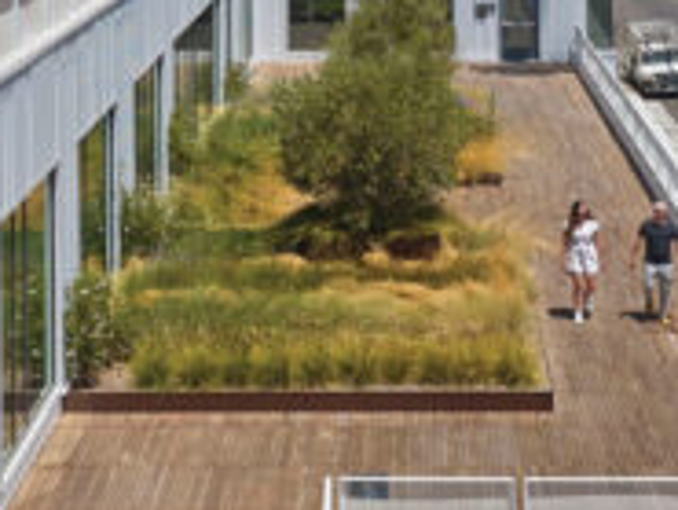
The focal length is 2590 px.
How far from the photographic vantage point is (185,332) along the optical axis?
1040 inches

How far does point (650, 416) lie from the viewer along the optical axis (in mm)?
24948

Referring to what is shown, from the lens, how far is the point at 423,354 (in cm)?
2608

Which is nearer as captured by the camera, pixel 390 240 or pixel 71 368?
pixel 71 368

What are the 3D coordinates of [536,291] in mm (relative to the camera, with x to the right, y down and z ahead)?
(2395, 445, 31534)

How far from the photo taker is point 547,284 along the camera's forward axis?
3245cm

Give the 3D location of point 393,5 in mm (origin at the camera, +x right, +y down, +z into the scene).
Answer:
(1058, -4822, 50135)

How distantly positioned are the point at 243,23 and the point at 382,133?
68.9ft

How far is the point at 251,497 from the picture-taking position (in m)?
22.0

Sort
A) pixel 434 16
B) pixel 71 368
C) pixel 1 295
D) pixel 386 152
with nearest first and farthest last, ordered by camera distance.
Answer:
1. pixel 1 295
2. pixel 71 368
3. pixel 386 152
4. pixel 434 16

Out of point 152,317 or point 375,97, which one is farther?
point 375,97

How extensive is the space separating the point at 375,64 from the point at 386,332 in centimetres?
1006

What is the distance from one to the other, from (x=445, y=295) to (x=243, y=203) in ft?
24.6

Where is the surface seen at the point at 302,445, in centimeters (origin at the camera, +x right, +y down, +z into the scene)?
(-34, 177, 2403)

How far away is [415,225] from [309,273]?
11.3ft

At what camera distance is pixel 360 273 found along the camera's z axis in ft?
107

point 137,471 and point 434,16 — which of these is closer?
point 137,471

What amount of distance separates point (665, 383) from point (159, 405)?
5.15 metres

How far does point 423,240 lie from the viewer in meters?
34.6

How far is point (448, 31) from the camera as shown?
51788 mm

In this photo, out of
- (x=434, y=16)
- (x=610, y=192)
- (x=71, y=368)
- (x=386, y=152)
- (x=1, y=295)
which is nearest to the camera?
(x=1, y=295)

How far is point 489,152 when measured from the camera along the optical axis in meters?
42.6

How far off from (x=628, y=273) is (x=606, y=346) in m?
4.70
